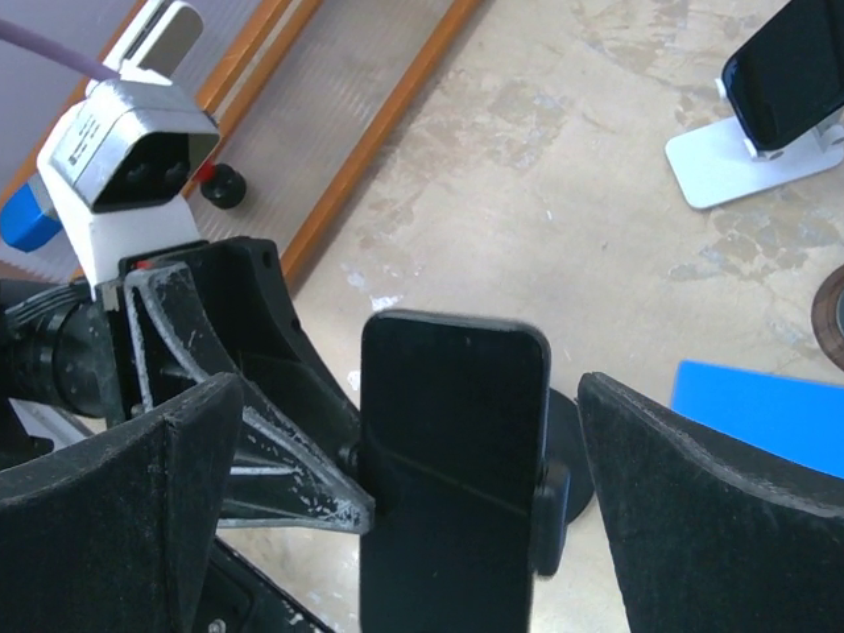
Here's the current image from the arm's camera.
If the black phone at <830, 45> were knocked straight sideways toward the closer of the photo's left and right edges, which edge would it head for, left or right?
=> Right.
Where, right or left, would the white stand at <720, 170> be in a top-bottom flipped copy of the picture?
=> Right.
Suppose the photo fades out column by column, beginning on the right. Is the black phone at <830, 45> gone before the middle of the picture?
=> Yes.
